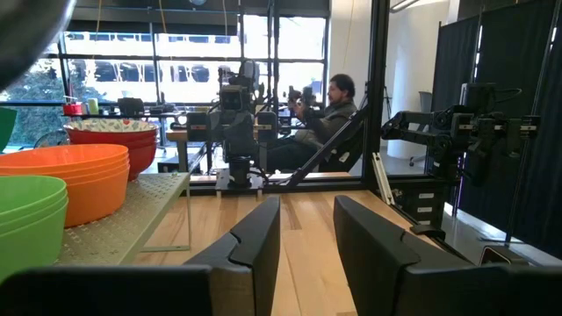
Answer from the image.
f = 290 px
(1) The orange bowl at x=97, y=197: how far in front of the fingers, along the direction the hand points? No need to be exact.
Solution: 17 centimetres.
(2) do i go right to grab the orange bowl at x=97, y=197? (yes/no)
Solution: No.
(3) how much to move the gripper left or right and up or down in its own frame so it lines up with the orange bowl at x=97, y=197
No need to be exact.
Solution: Left: 20 centimetres, down: 8 centimetres.
